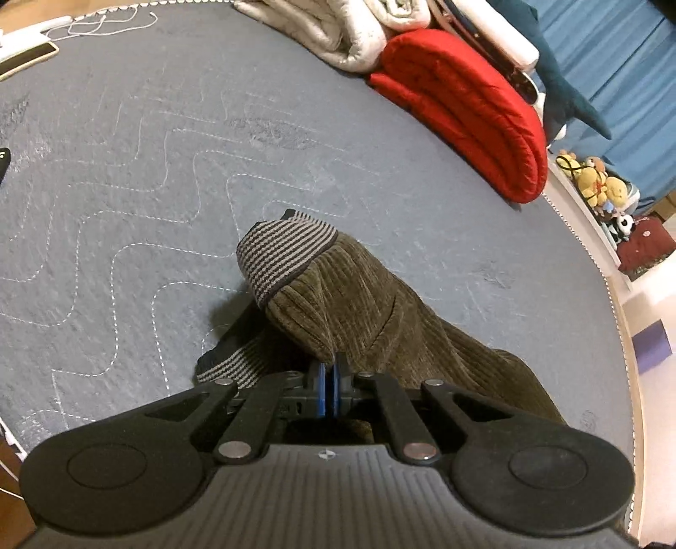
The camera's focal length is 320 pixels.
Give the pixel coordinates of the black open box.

not in this picture

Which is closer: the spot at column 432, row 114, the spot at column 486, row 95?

spot at column 486, row 95

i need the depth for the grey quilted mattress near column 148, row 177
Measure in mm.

267

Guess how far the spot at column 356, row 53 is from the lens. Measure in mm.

653

